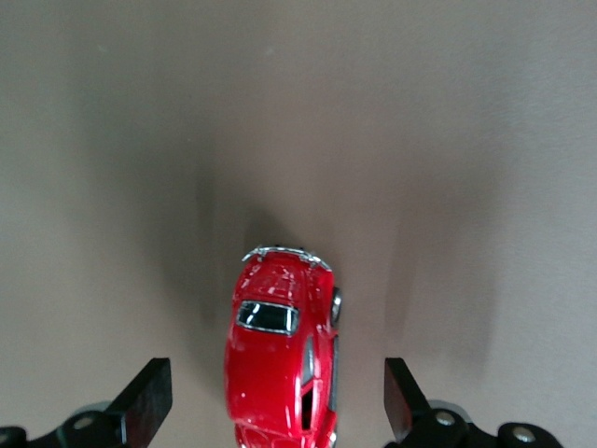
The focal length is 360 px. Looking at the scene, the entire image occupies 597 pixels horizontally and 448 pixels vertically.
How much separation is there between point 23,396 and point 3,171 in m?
0.160

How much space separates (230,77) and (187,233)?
77 millimetres

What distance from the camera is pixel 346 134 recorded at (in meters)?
0.146

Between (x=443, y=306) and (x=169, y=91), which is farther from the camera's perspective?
(x=169, y=91)

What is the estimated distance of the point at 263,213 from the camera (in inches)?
6.47

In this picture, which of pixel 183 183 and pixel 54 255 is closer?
pixel 183 183

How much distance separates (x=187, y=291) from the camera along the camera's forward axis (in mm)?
188

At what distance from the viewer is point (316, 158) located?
0.151m

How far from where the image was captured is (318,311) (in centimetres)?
14.4

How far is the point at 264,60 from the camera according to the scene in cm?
15.1

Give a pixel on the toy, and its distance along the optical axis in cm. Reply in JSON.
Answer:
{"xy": [280, 359], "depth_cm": 13.2}

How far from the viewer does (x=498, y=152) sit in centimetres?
12.9

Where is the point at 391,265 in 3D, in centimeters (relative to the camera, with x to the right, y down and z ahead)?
(3.7, 1.6, 15.0)

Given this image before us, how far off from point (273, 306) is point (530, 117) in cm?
11.3

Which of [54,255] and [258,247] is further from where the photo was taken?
[54,255]

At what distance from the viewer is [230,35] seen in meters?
0.153

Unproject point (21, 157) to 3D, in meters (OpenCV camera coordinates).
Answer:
(-0.163, -0.041, 0.209)

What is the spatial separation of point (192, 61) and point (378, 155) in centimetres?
9.4
